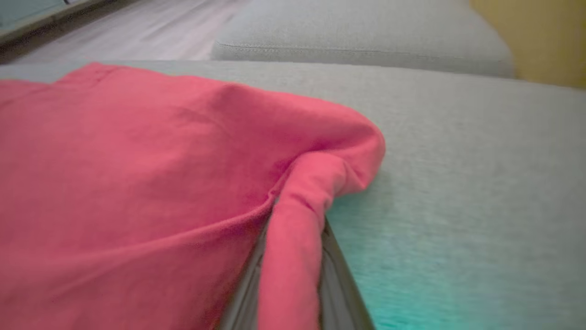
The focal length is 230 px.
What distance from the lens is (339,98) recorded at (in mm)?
189

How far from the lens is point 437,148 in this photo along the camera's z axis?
0.15 m

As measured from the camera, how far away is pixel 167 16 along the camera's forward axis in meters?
1.65

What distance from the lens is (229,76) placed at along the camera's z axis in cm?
22.4

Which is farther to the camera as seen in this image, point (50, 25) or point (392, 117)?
point (50, 25)

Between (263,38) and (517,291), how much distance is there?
1.463ft

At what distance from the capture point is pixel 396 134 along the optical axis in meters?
0.16

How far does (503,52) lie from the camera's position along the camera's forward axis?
1.167 feet

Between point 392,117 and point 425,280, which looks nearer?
point 425,280

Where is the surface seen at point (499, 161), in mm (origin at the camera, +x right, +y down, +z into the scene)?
(131, -14, 139)

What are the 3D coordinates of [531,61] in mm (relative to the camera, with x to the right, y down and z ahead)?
(401, -206, 356)

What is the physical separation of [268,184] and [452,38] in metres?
0.43

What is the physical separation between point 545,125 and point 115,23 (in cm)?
243.4

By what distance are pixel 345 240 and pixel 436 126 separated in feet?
0.39

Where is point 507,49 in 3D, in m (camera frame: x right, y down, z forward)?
(0.362, -0.227, 0.361)

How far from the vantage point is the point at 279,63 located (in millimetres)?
246

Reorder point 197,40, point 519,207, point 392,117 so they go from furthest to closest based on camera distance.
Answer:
point 197,40, point 392,117, point 519,207

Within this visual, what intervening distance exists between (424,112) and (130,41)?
184.2cm

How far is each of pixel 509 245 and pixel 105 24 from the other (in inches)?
98.99

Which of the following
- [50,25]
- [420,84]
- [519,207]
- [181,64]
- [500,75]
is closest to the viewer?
[519,207]

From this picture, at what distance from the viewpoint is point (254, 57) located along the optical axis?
0.39 m

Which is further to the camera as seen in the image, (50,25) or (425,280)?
(50,25)

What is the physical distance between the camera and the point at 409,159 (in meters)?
0.14
